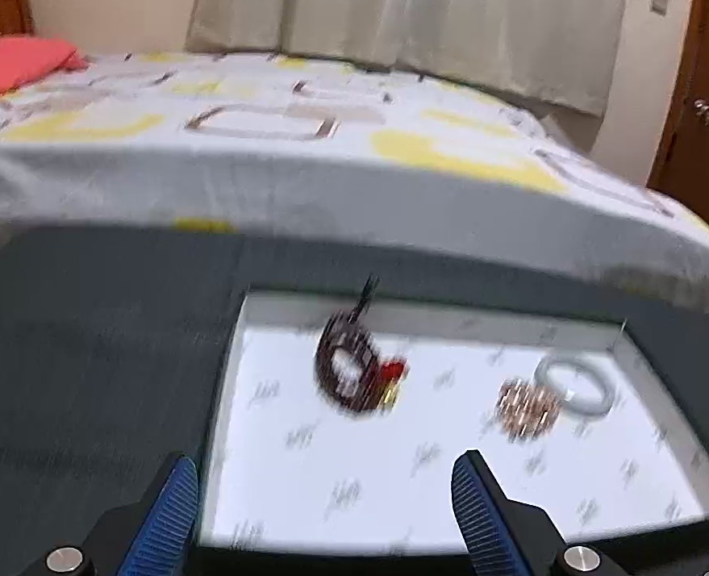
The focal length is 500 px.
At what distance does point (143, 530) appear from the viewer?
78 millimetres

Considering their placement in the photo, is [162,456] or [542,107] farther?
[542,107]

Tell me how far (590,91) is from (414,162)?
64.26 inches

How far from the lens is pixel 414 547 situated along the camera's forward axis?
8.85 inches

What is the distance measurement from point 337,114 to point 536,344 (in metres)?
0.587

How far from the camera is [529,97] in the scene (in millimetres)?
1808

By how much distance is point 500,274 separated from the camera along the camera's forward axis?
54.4 cm

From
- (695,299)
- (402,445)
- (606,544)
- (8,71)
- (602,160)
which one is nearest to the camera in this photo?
(606,544)

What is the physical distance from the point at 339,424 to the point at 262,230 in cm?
32.8

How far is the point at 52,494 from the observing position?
210 mm

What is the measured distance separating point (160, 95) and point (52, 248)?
0.545 meters

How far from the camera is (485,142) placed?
796 millimetres

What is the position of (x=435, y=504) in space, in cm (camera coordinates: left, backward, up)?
(-4.5, -25.0, -11.6)

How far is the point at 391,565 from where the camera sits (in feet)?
0.622

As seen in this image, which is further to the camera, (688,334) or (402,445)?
(688,334)

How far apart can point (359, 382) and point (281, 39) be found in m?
1.741

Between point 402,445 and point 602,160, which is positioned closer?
point 402,445

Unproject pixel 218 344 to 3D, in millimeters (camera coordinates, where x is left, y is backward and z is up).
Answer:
(96, -344, -39)

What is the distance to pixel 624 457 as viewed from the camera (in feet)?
0.974

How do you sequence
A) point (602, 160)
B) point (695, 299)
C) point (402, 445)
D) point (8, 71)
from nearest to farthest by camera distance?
1. point (402, 445)
2. point (695, 299)
3. point (8, 71)
4. point (602, 160)

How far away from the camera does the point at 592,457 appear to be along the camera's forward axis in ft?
0.969

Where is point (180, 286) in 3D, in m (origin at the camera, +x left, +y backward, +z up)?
(0.152, -0.418, 0.003)

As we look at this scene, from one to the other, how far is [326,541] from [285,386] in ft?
0.381
